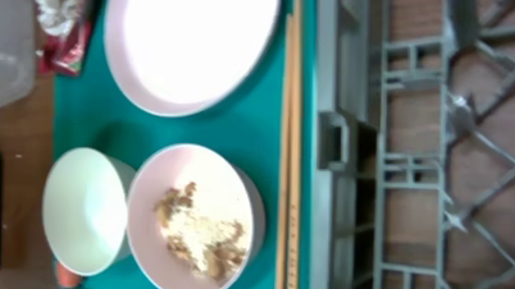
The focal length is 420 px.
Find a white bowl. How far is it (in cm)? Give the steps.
Location: (89, 178)
Opposite edges: (82, 275), (90, 149)
Span in the image = sqrt((90 - 82)**2 + (275 - 149)**2) = 126 px
True span ~ 12.0 cm
Depth = focal length * true span / span in the image = 420 * 12.0 / 126 = 40.0 cm
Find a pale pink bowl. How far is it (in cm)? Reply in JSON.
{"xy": [182, 164], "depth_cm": 35.0}
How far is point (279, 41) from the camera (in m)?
0.33
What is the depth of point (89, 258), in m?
0.41
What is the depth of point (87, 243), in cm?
42.9
